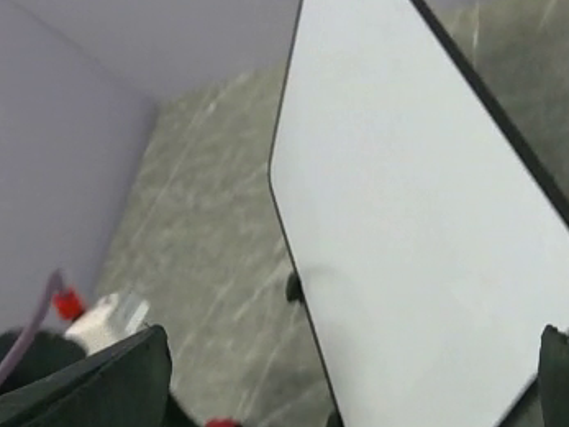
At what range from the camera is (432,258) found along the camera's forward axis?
351 mm

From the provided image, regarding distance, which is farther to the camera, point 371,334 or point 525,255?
point 371,334

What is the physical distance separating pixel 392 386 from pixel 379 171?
139mm

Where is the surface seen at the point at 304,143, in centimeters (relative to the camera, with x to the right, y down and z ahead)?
(1.8, -6.0, 56.9)

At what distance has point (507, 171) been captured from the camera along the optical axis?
0.916 ft

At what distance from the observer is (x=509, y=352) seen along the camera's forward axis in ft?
0.913

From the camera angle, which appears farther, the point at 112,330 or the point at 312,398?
the point at 312,398

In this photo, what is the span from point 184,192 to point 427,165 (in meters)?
0.545

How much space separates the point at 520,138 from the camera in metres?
0.278

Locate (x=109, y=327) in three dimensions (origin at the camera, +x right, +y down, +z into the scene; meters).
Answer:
(-0.130, 0.086, 0.498)

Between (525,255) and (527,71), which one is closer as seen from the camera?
(525,255)

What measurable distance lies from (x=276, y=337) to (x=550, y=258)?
405 millimetres

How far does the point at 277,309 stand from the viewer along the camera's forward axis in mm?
641

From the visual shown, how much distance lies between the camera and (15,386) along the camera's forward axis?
38.8cm

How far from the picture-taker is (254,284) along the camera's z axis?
0.681 meters

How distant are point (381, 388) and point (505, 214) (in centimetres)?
18.6

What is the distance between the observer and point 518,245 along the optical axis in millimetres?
271

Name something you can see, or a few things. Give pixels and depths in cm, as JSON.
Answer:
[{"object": "whiteboard", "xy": [409, 220], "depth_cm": 37.9}]
